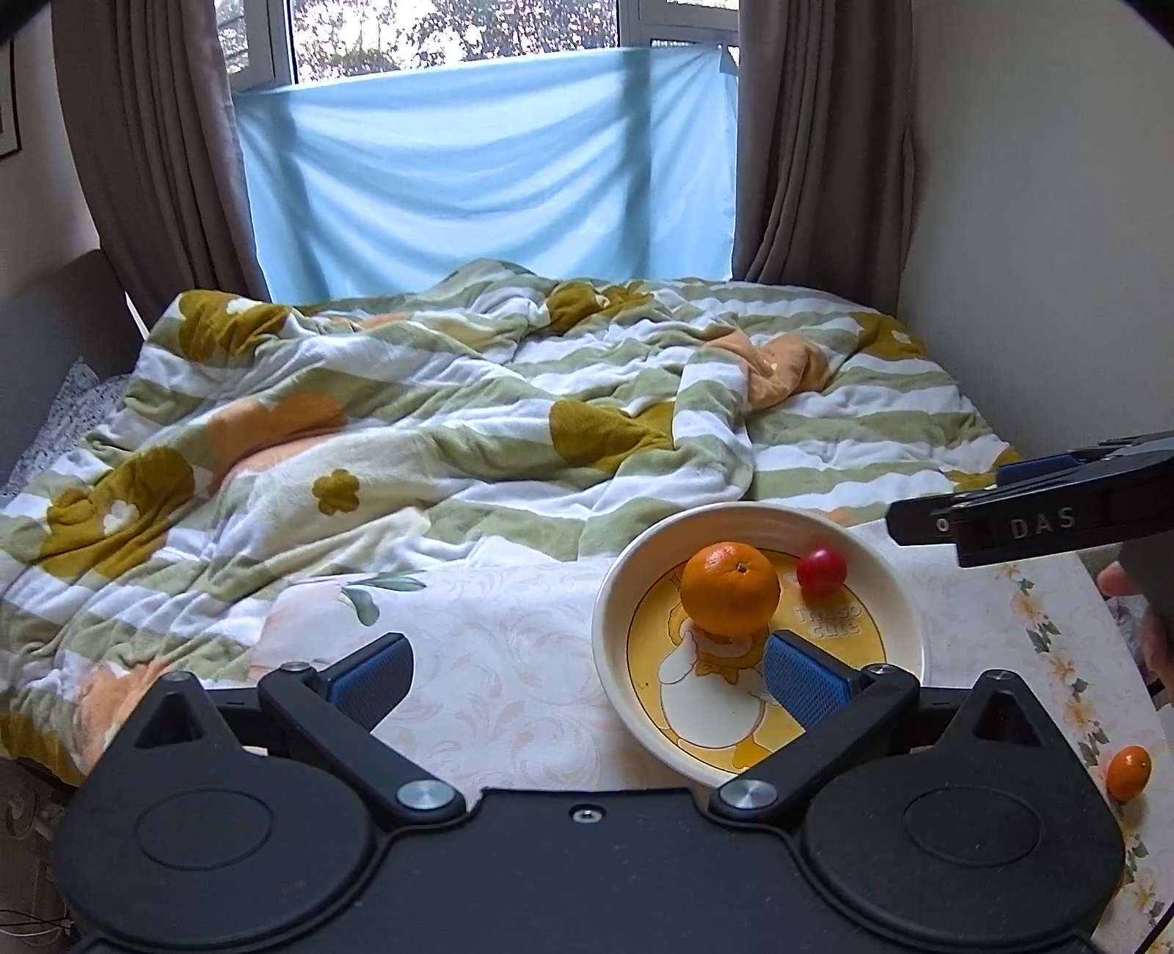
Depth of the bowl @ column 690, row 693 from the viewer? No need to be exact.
286 millimeters.
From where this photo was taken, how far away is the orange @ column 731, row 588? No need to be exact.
286 millimeters.
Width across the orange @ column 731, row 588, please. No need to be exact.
57 millimeters.
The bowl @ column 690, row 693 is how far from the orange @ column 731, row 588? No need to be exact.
62 millimeters.
